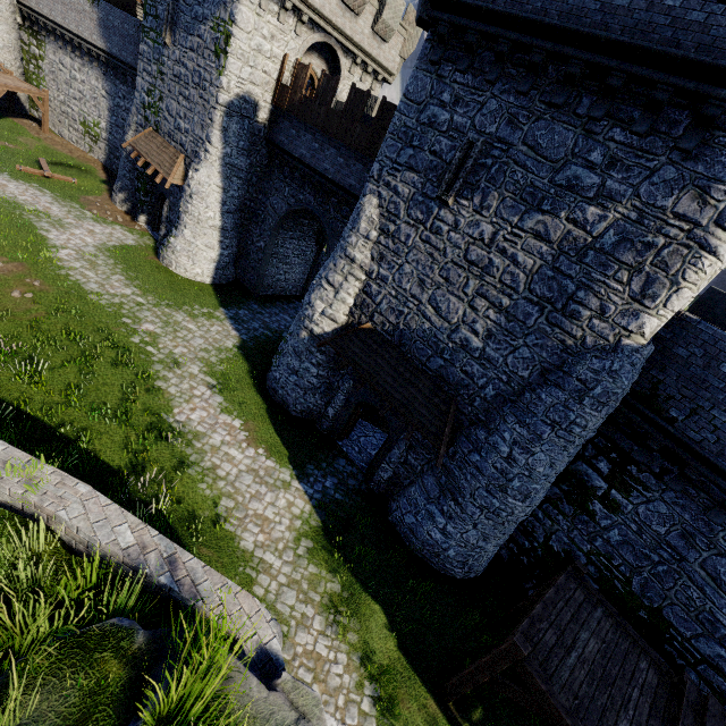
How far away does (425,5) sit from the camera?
1016 cm

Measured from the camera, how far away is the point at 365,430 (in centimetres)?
1698

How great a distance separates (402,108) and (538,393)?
9742 mm

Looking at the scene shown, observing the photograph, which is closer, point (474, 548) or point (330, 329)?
point (474, 548)

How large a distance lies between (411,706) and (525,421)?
759 centimetres

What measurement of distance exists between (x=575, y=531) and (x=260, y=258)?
20536 millimetres

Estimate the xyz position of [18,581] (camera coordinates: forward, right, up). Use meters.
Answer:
(4.23, -4.01, -2.54)

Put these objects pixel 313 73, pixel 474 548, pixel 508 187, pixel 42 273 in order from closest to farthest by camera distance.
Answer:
pixel 508 187, pixel 474 548, pixel 42 273, pixel 313 73

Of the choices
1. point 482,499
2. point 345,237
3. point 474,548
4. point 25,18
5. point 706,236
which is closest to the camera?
point 706,236

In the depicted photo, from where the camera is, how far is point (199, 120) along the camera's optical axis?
60.7ft

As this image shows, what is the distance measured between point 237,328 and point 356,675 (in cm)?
1544

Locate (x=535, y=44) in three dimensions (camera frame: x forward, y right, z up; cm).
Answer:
(873, 416, 765)

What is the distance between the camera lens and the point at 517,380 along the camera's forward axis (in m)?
10.5

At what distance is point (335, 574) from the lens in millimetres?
10719

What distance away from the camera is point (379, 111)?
14852 millimetres

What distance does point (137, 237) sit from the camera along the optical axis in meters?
22.5

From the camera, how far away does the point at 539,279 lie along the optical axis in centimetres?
977

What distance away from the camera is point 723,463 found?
877cm

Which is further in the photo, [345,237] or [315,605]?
[345,237]

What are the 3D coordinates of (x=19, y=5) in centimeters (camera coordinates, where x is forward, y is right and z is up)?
(2705, -2557, 2667)

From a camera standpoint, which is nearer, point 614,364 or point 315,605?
point 614,364

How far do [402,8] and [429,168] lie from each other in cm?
1509

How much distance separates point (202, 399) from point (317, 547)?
711 centimetres
